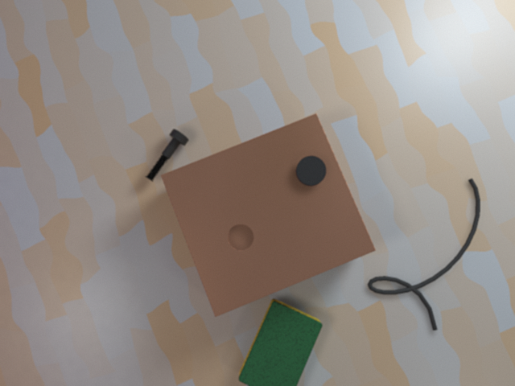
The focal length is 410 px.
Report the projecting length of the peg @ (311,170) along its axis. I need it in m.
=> Approx. 0.007 m
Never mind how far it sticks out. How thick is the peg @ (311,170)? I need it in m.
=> Approx. 0.031 m
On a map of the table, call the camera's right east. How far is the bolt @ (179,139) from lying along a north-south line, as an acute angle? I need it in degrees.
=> Approx. 35 degrees
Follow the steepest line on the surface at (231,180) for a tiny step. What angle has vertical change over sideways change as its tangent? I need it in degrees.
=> Approx. 0 degrees
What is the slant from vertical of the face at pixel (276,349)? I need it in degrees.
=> Approx. 90 degrees
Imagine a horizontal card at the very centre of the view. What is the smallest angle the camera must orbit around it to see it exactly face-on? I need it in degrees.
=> Approx. 6 degrees
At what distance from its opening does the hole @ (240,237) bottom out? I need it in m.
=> Approx. 0.006 m
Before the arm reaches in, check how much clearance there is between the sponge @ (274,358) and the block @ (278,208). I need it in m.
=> Approx. 0.014 m
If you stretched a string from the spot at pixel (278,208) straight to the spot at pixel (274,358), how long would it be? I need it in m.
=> Approx. 0.164 m
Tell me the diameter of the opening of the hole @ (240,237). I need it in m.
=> Approx. 0.027 m
